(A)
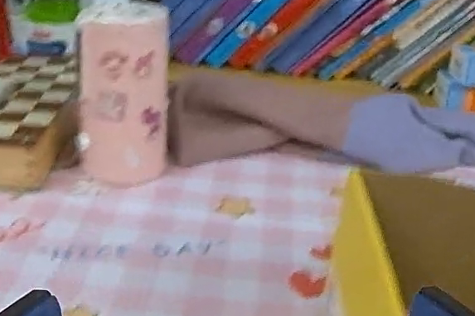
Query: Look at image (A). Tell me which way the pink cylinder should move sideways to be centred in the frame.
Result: right
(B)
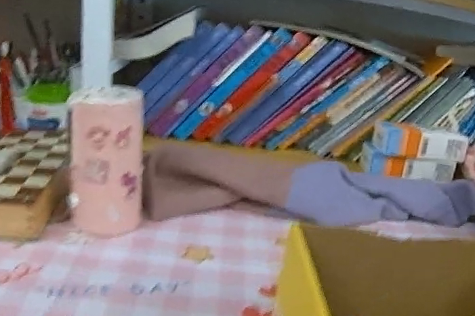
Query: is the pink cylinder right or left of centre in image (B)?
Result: left
